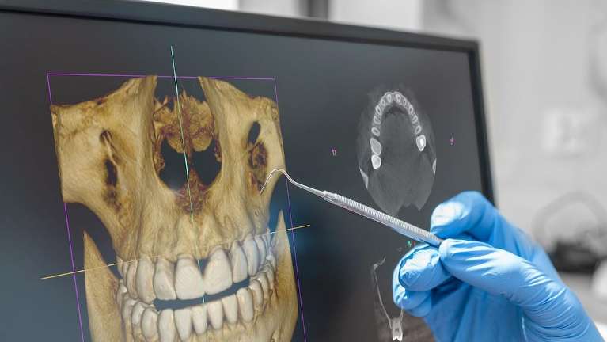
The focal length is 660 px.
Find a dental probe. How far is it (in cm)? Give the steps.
Location: (366, 211)
Edges: (271, 173), (441, 241)
Apparent size = √((441 − 271)² + (241 − 173)²) = 183 px
Actual size ≈ 10.5 cm
Distance from the camera = focal length × actual size / apparent size = 660 × 10.5 / 183 = 37.9 cm
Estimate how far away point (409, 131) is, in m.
0.47
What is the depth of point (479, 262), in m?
0.41
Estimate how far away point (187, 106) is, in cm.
35.8
